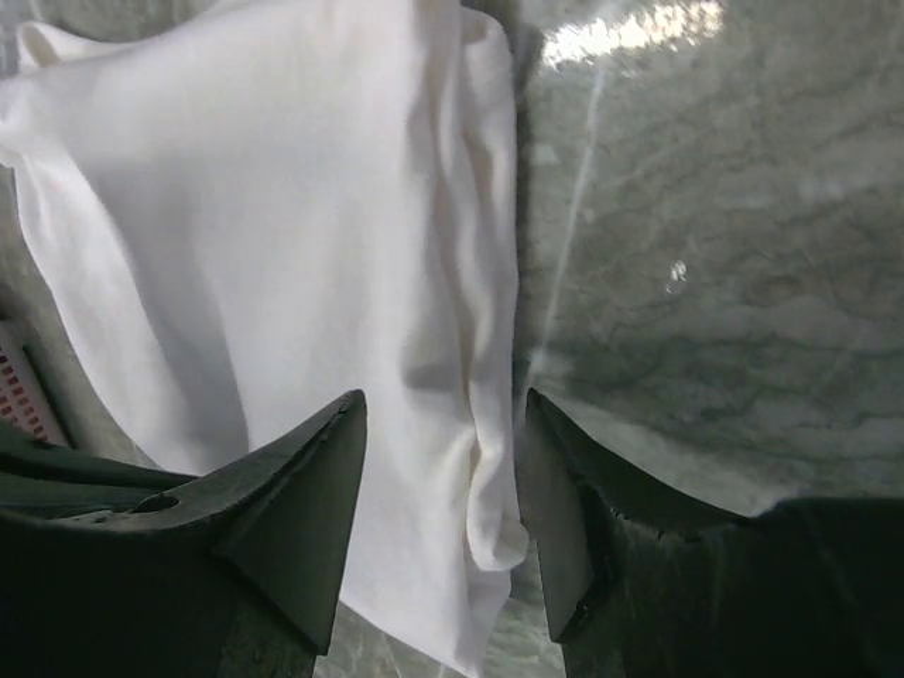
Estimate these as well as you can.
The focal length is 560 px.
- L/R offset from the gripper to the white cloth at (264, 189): left 0.057 m
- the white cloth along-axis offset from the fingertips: 0.064 m
